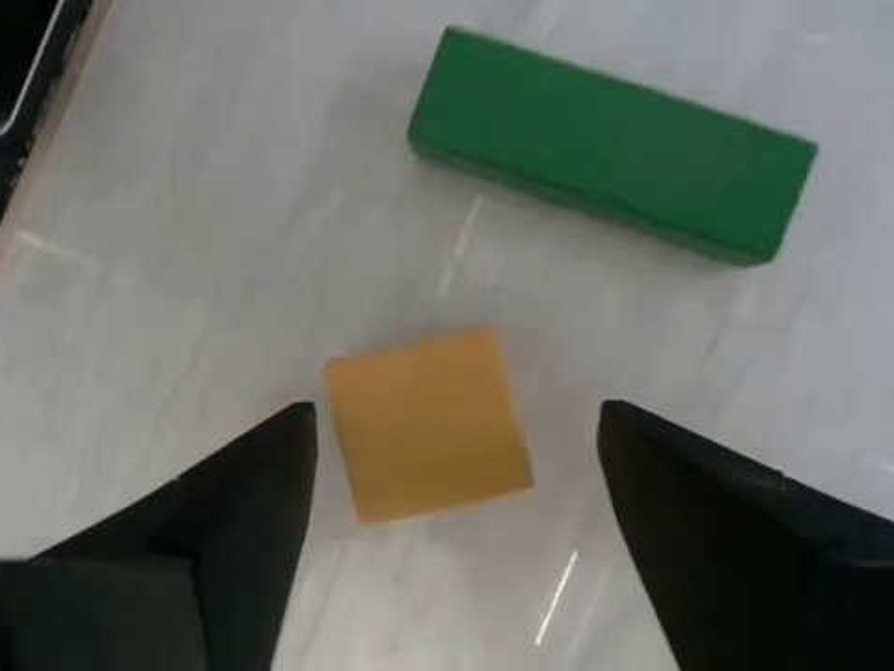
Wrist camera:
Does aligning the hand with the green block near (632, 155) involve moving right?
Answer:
yes
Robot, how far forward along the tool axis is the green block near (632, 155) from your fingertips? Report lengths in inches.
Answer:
around 0.7 inches
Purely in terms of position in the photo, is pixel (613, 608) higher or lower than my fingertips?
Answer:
lower
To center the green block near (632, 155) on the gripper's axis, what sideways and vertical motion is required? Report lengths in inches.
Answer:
right by 1.1 inches, up by 1.8 inches
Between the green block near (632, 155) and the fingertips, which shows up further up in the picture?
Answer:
the green block near (632, 155)
